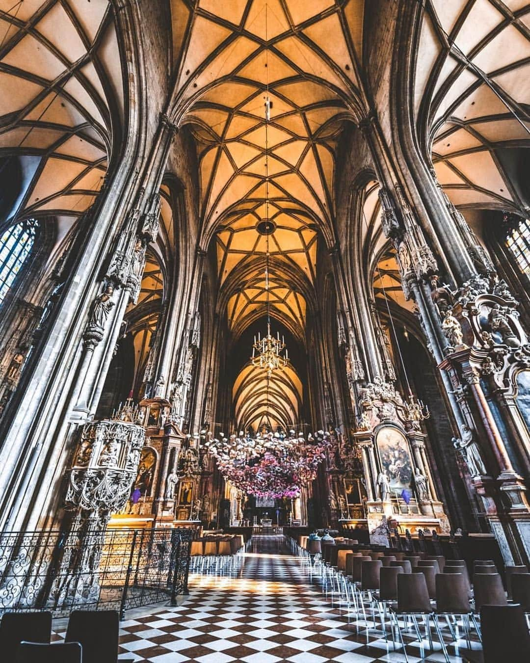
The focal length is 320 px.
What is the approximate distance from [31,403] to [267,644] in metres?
5.22

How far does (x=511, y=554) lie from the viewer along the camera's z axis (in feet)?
17.5

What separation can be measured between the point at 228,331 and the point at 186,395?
45.7ft

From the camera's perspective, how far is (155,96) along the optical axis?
11.0 metres

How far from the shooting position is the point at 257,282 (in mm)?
25469

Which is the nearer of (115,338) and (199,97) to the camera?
(115,338)

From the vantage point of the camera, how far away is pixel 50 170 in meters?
13.2

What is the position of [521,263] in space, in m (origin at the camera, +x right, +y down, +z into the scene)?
(10.26, -2.71, 12.86)

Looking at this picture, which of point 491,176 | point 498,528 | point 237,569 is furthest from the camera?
point 491,176

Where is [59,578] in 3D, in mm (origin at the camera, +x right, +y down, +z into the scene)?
(-3255, 3912, 5094)

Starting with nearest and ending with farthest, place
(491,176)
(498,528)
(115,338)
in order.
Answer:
(498,528) < (115,338) < (491,176)

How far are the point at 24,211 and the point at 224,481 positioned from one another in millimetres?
19128

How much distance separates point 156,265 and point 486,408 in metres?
17.6

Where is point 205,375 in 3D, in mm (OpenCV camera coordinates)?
(-3426, 2510, 18469)

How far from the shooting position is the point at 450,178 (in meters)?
13.7

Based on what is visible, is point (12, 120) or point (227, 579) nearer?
point (227, 579)

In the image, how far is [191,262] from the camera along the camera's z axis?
15.7 m

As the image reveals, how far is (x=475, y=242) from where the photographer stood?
26.9ft

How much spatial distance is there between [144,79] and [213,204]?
24.9 feet

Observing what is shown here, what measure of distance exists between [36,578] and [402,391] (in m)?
17.9

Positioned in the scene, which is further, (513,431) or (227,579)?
(227,579)

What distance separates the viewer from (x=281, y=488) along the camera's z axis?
55.5ft

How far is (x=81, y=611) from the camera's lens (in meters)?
1.99
